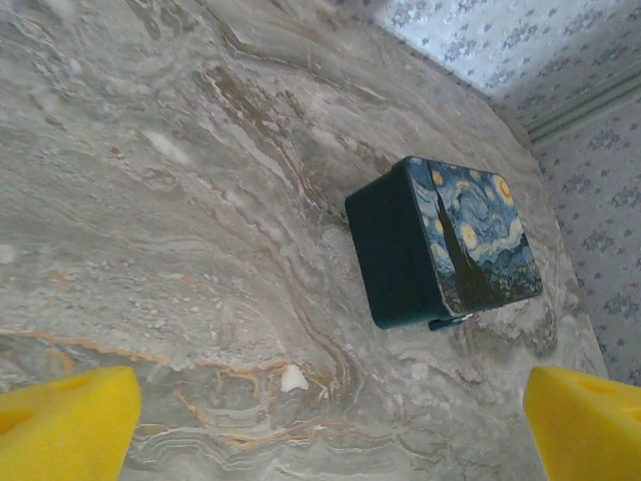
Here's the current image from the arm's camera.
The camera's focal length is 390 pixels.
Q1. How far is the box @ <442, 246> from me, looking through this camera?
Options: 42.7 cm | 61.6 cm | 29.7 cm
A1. 29.7 cm

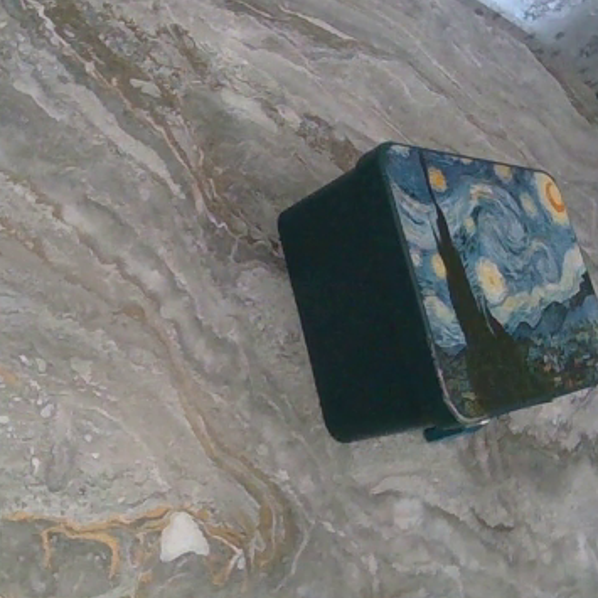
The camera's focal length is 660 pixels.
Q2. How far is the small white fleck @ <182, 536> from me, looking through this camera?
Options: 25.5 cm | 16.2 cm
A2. 25.5 cm

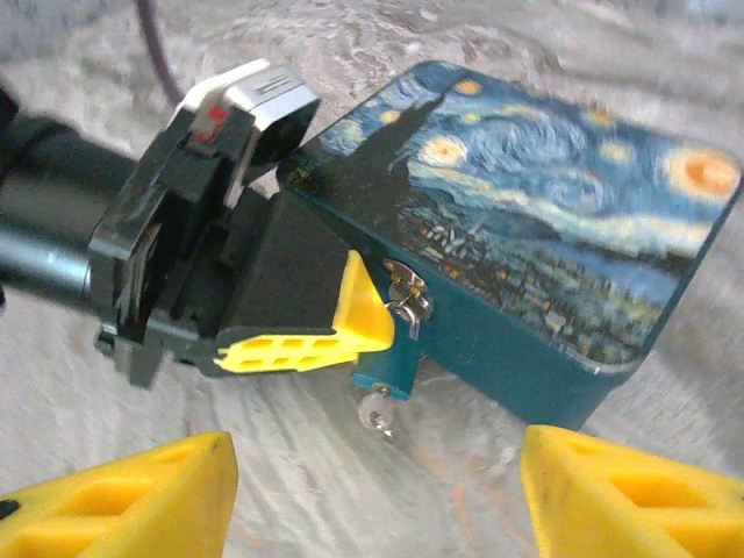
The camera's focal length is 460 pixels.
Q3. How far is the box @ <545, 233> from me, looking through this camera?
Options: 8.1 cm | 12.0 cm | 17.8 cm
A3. 17.8 cm

